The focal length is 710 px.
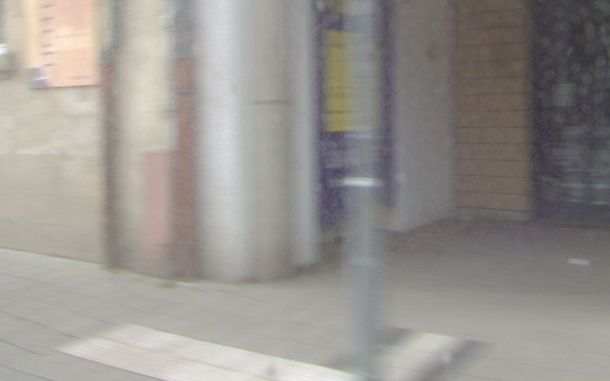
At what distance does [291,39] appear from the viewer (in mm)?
6171

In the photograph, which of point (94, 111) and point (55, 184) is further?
point (55, 184)

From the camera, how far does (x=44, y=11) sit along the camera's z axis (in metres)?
7.14

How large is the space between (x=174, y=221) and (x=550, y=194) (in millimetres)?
4896

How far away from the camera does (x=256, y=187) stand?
6.18 metres

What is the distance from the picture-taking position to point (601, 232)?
25.7 feet

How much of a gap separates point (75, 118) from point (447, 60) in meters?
4.54

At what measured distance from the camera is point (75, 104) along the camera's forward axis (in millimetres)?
7017

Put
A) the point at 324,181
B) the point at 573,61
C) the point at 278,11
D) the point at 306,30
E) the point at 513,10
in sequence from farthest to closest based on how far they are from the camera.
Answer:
the point at 573,61 > the point at 513,10 > the point at 324,181 > the point at 306,30 > the point at 278,11

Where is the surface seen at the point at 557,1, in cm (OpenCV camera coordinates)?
(387, -277, 1028)

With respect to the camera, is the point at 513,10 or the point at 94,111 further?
the point at 513,10

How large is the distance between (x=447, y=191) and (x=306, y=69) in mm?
3203

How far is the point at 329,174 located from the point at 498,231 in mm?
2289

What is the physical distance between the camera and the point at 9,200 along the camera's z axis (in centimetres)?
779

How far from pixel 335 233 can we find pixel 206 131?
7.19 feet

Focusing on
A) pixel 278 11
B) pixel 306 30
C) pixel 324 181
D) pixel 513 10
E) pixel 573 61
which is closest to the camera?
pixel 278 11

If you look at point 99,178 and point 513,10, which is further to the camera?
point 513,10

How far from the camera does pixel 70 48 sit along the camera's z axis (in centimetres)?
694

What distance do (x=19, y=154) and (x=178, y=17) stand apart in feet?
8.46

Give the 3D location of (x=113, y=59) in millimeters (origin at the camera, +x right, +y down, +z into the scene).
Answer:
(-1711, -1144, 6499)

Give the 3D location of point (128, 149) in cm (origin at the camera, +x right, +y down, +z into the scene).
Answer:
(-158, -36, 657)

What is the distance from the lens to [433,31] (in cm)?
855

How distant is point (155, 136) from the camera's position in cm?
635
